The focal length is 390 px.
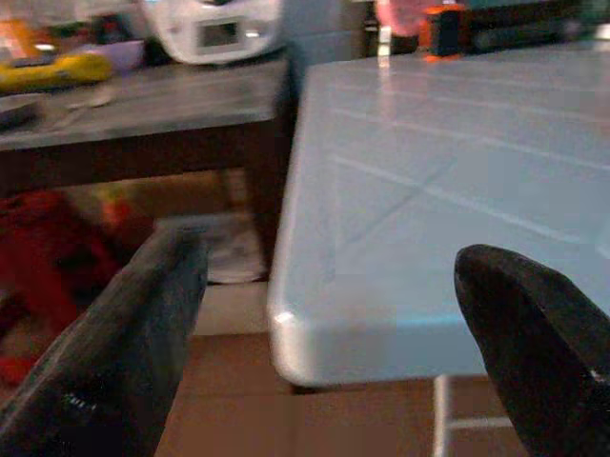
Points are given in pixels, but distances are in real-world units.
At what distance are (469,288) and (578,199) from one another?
20.7 cm

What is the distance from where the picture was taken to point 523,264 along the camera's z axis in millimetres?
82

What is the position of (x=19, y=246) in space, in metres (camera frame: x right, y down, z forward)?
(-0.652, 0.045, 0.863)

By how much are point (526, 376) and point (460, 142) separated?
1.037 feet

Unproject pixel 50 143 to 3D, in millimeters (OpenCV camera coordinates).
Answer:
(-385, -123, 572)

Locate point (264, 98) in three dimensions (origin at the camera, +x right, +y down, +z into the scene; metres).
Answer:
(-0.068, -0.195, 0.589)

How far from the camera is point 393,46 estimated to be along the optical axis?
787mm

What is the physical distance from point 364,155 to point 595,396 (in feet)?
1.009

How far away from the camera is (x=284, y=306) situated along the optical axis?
0.633 ft

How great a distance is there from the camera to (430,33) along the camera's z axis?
683 mm

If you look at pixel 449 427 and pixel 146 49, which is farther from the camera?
pixel 146 49

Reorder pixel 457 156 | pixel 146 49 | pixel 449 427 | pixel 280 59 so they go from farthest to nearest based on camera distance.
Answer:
pixel 146 49 → pixel 280 59 → pixel 449 427 → pixel 457 156

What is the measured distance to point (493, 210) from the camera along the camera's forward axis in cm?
24.7

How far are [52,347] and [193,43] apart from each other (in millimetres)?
934

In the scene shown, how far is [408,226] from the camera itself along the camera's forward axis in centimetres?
24.3

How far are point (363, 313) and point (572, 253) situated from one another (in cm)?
11.8

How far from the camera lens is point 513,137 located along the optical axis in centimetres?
35.0

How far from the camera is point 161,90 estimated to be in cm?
73.1

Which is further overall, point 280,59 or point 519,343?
point 280,59

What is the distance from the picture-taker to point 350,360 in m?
0.187

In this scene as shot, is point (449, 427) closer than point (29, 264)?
Yes

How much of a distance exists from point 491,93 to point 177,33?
70.8 cm

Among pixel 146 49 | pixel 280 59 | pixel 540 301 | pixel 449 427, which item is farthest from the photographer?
pixel 146 49
